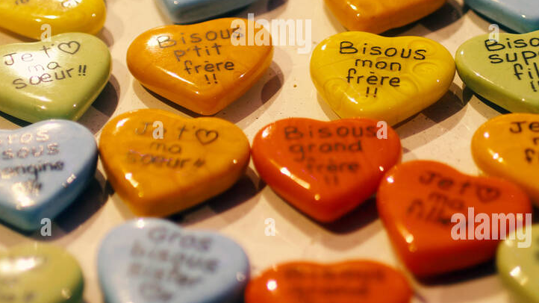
The physical length of the red heart located at (446, 215) comes to roughly 4.3 cm.
The depth of the orange heart located at (329, 299) is 34.1 cm.
